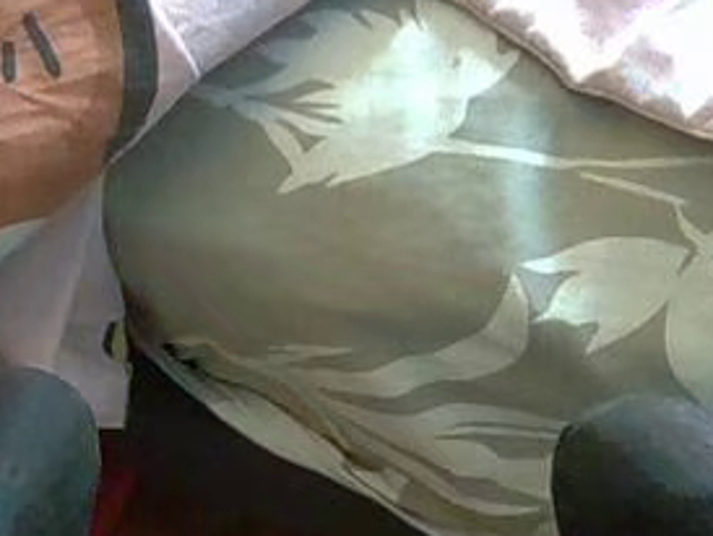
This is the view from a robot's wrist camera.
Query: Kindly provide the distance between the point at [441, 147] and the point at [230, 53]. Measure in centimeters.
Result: roughly 6.8 centimeters
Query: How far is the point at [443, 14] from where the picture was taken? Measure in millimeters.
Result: Estimated at 322 millimeters.
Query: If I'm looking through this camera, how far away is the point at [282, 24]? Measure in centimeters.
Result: That's 32.3 centimeters.
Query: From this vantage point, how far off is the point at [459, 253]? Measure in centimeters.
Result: 32.5 centimeters.
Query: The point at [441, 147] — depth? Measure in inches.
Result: That's 12.6 inches.
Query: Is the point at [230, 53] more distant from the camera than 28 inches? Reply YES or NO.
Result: NO
